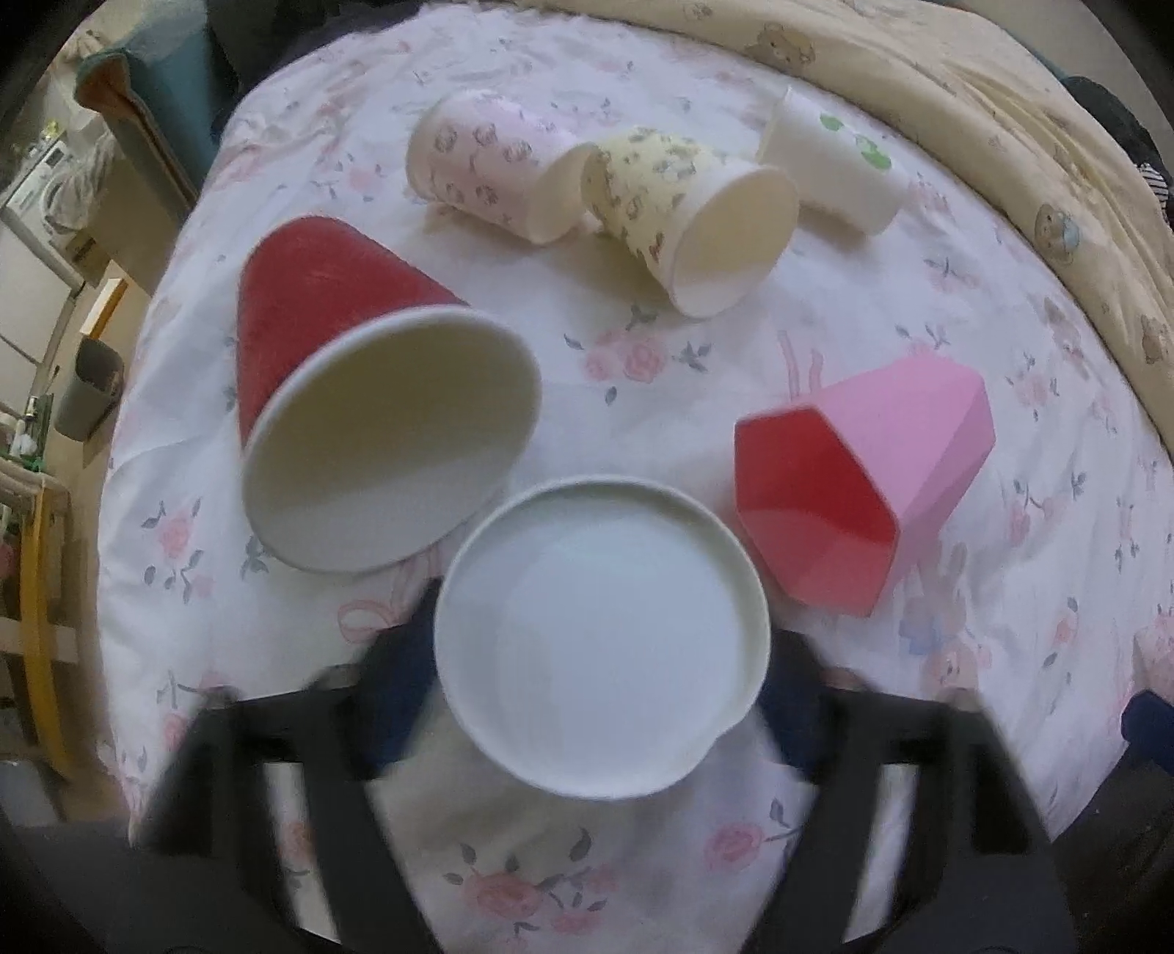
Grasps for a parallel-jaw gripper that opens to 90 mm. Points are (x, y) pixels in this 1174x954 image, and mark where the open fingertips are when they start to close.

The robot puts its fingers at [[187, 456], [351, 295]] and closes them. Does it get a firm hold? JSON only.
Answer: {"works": false, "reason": "finger_hits_object"}

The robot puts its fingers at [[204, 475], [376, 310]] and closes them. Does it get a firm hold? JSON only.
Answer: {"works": false, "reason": "finger_hits_object"}

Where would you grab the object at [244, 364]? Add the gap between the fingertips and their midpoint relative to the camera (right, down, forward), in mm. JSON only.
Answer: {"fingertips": [[230, 398], [426, 256]], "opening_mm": 79, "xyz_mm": [-83, -46, 119]}

